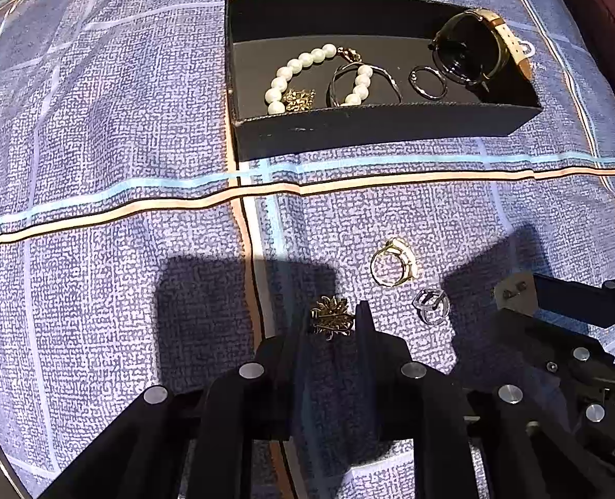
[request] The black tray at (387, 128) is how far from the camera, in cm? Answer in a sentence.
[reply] The z-distance from the camera to the black tray at (387, 128) is 16.6 cm.
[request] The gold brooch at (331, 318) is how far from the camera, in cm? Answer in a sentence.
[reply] The z-distance from the camera to the gold brooch at (331, 318) is 15.2 cm.
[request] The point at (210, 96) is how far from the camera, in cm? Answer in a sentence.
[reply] The z-distance from the camera to the point at (210, 96) is 17.8 cm.
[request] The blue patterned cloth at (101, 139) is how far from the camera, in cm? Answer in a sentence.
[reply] The z-distance from the camera to the blue patterned cloth at (101, 139) is 15.9 cm.
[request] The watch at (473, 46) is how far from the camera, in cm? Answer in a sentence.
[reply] The z-distance from the camera to the watch at (473, 46) is 18.1 cm.
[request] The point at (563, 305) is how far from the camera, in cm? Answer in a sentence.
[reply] The z-distance from the camera to the point at (563, 305) is 11.9 cm.
